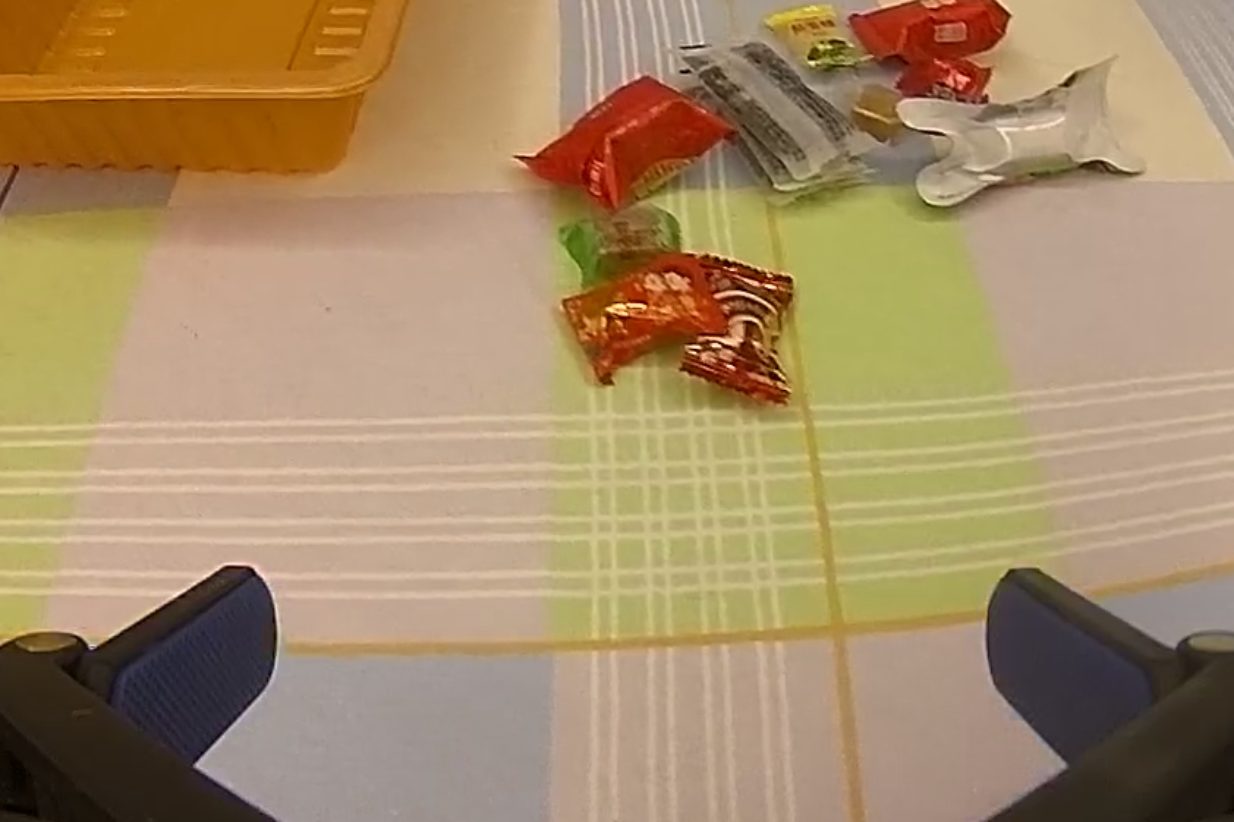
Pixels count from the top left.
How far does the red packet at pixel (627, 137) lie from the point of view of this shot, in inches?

about 14.7 in

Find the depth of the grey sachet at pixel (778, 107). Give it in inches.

about 15.6 in

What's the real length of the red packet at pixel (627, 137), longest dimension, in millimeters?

about 55 mm

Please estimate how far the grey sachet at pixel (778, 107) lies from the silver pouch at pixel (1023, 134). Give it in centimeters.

about 9.6 cm

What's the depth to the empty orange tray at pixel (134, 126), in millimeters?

about 360 mm

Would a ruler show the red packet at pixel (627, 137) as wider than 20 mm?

yes

